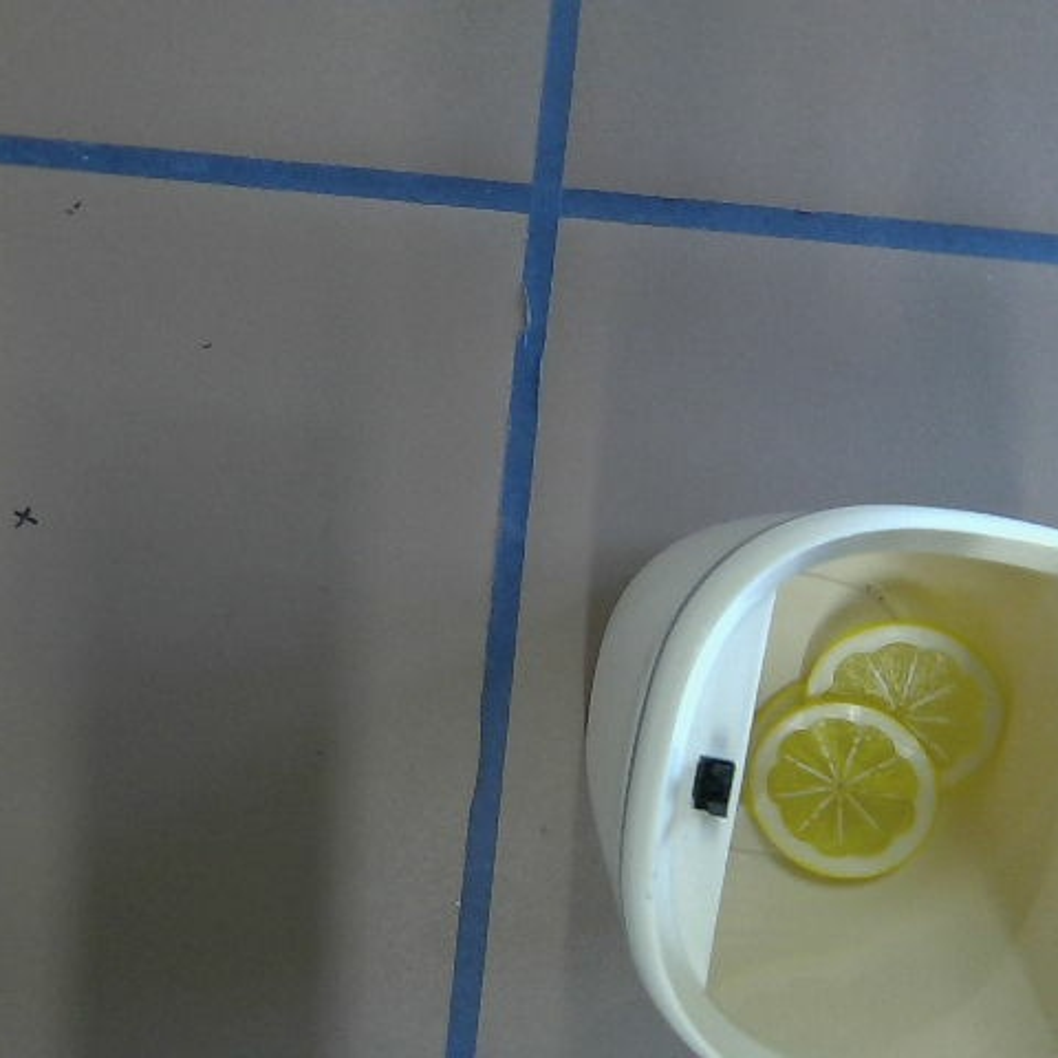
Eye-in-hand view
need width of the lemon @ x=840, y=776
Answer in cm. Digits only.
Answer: 6.3
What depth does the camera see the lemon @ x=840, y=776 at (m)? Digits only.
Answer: 0.336
